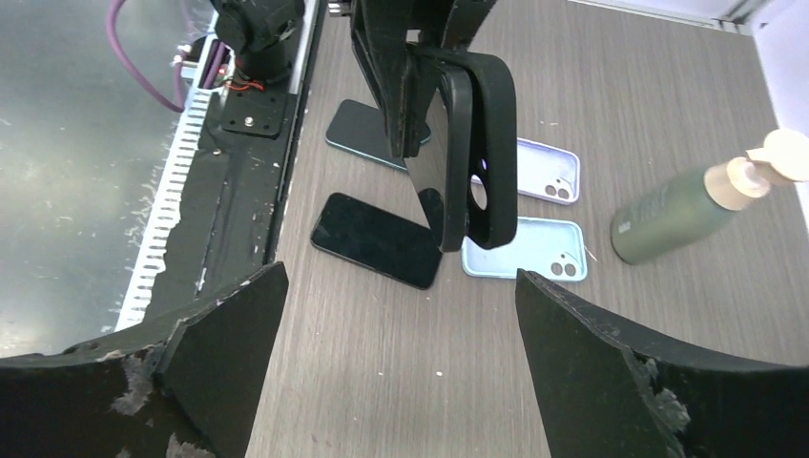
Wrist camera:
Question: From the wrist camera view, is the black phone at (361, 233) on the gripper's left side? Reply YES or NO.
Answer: YES

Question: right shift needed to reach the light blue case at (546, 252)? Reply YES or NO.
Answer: YES

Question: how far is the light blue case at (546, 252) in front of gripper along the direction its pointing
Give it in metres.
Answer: ~0.215 m

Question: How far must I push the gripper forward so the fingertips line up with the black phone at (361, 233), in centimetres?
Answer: ~21.3 cm

